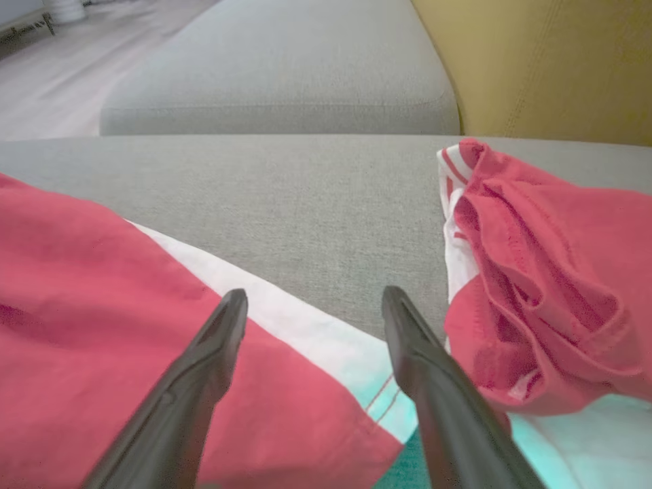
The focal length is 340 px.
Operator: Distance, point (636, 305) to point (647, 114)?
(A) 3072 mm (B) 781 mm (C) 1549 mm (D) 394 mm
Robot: (D) 394 mm
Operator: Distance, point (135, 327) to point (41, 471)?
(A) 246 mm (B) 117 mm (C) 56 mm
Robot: (C) 56 mm
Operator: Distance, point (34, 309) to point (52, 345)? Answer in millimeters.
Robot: 17 mm
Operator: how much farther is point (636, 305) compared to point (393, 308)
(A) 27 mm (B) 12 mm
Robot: (A) 27 mm
